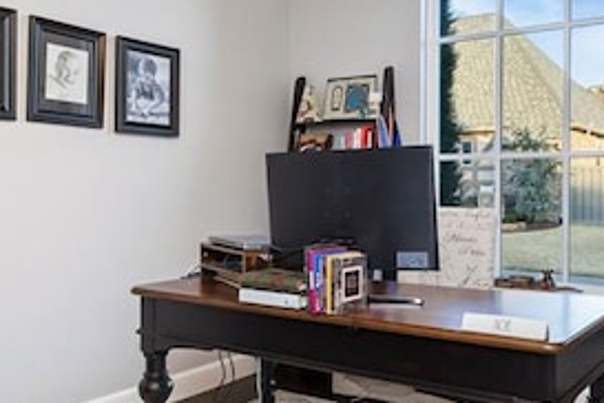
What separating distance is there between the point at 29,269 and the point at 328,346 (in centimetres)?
165

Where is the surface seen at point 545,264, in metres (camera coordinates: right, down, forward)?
(1.32, 0.34, 3.57)

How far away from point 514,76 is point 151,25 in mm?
1996

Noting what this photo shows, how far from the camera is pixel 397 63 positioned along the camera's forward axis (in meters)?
3.94

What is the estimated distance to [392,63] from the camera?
3.96 meters

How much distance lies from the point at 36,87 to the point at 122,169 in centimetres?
60

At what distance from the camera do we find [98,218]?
3.30 m

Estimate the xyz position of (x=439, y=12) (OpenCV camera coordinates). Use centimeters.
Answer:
(83, -113, 391)

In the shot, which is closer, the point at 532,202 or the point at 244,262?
the point at 244,262

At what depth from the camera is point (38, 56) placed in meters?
2.99

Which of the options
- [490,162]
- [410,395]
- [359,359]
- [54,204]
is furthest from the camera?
[490,162]

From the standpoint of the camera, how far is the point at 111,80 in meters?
3.30

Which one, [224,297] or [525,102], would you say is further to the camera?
[525,102]

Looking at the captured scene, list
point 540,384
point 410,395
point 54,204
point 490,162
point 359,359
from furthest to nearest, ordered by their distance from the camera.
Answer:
point 490,162, point 54,204, point 410,395, point 359,359, point 540,384

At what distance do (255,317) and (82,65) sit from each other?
1.70 m

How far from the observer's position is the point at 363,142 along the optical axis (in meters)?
3.90

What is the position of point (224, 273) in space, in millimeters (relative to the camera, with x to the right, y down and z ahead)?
(-270, 253, 2405)

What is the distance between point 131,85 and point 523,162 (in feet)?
6.96

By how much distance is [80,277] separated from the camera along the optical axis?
3.23m

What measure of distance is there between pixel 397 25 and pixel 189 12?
122 centimetres

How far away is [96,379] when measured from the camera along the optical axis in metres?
3.32

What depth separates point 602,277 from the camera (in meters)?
3.35

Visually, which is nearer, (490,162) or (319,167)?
(319,167)
